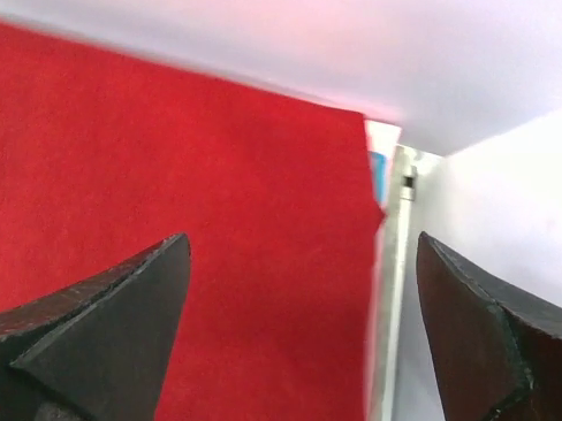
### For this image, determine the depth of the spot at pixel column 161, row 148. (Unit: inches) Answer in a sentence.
The camera sees the spot at pixel column 161, row 148 at a depth of 9.7 in.

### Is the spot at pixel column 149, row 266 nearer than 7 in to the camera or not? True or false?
true

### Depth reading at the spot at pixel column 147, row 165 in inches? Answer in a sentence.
In this image, the depth of the spot at pixel column 147, row 165 is roughly 9.6 in.

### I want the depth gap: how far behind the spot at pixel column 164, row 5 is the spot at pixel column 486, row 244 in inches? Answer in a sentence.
The spot at pixel column 486, row 244 sits deeper in the scene than the spot at pixel column 164, row 5, by 3.3 in.

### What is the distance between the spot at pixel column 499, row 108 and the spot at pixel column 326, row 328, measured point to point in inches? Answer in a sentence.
The distance separating the spot at pixel column 499, row 108 and the spot at pixel column 326, row 328 is roughly 6.3 in.

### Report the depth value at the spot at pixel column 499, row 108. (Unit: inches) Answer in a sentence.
From the lens, the spot at pixel column 499, row 108 is about 9.7 in away.

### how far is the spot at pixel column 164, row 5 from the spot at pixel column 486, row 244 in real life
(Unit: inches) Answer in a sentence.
The spot at pixel column 486, row 244 and the spot at pixel column 164, row 5 sit about 9.1 in from each other.

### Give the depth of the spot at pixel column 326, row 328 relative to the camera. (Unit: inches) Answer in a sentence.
The distance between the camera and the spot at pixel column 326, row 328 comes out to 10.4 in.

